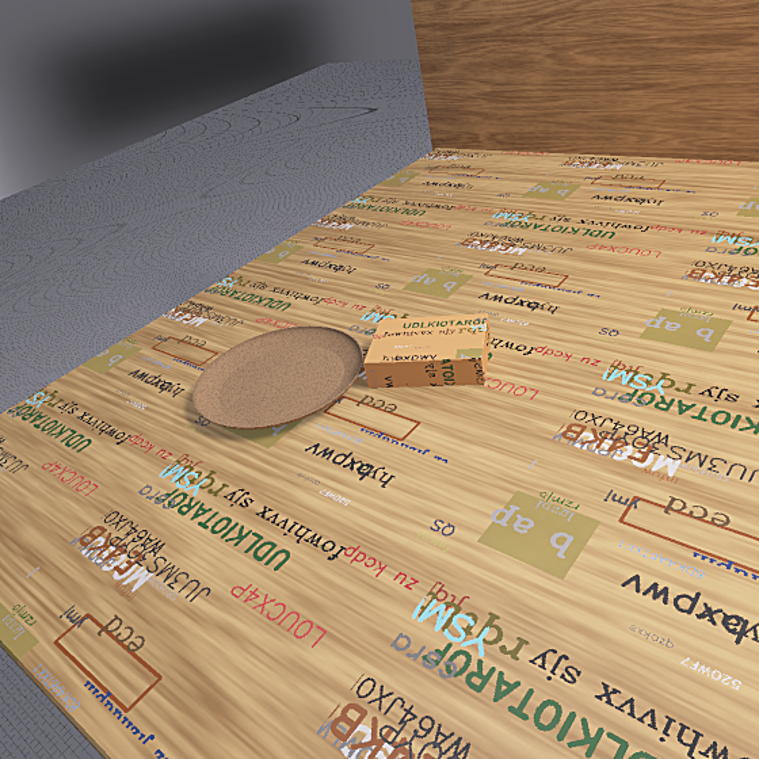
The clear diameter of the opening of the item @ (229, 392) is 17.1 centimetres.
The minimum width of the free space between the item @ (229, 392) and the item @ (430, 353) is 0.7 centimetres.
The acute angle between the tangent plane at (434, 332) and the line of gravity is 90 degrees.
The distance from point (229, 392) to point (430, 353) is 21.1 centimetres.
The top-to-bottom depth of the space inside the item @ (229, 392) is 1.2 centimetres.
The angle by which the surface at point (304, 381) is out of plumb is 90 degrees.
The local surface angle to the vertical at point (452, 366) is 1 degree.
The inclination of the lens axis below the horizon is 34 degrees.
